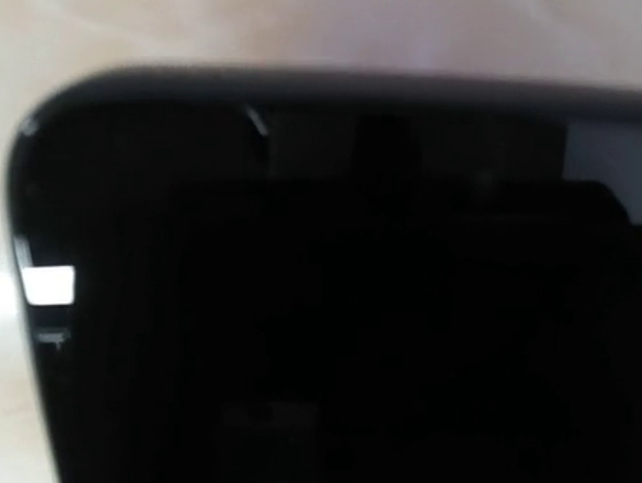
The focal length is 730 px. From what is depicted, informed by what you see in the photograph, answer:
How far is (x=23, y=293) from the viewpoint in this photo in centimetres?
11.2

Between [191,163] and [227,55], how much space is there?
0.03m

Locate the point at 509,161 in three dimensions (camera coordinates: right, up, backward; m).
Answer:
(0.019, 0.008, -0.072)

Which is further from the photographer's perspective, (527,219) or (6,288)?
(6,288)

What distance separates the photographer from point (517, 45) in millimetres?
85

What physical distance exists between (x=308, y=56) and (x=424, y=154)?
1.04 inches

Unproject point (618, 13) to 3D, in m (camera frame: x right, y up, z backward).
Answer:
(0.035, 0.027, -0.081)

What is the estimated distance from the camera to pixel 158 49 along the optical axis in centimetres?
9.2

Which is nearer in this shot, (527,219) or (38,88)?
(527,219)

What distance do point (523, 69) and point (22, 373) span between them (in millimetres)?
92

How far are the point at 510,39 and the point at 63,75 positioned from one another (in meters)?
0.06

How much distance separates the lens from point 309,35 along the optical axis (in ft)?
0.29

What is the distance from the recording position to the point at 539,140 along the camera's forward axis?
0.07m

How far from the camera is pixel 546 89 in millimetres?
85

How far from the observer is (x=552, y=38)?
0.08 m

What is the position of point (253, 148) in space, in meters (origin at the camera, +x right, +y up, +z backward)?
(-0.006, 0.009, -0.069)

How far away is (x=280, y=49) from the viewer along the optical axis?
9.0cm

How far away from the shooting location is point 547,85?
0.09 m
